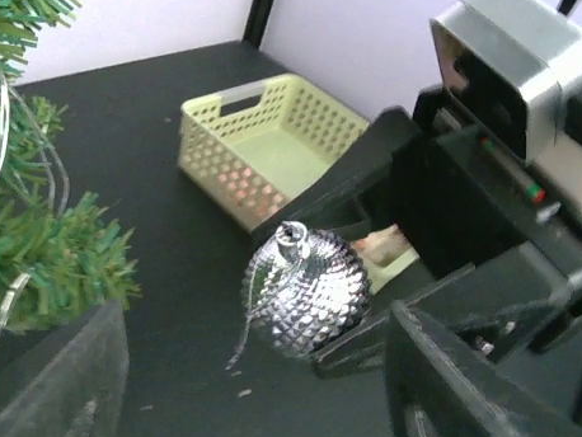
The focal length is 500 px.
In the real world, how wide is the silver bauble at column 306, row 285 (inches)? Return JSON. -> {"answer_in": 1.6}
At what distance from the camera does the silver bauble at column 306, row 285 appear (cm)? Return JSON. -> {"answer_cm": 16.6}
